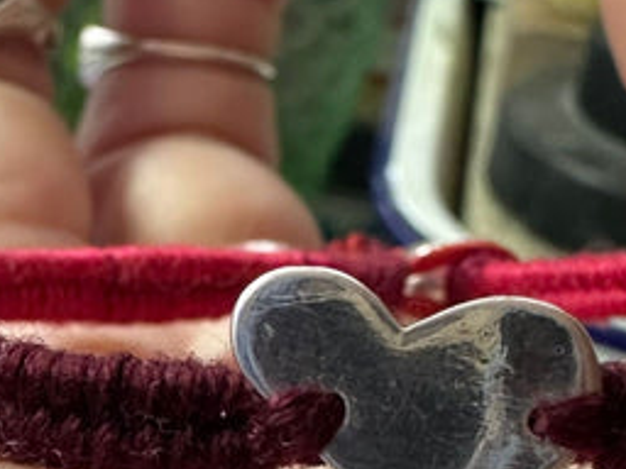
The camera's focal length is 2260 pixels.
closest to lens, the spot at pixel column 287, row 348 or the spot at pixel column 179, row 108	spot at pixel column 287, row 348
measured distance the polished metal heart seen at column 419, row 392 to the red thread loop seen at column 600, row 426 (m)	0.009
the polished metal heart seen at column 419, row 392 vs the spot at pixel column 213, row 32 nearer camera	polished metal heart seen at column 419, row 392
the red thread loop seen at column 600, row 426 distance from lens (m)	0.109
the spot at pixel column 145, row 372 z-depth (m)	0.110
d(the spot at pixel column 145, row 372, the spot at pixel column 213, row 32) (m)	0.081
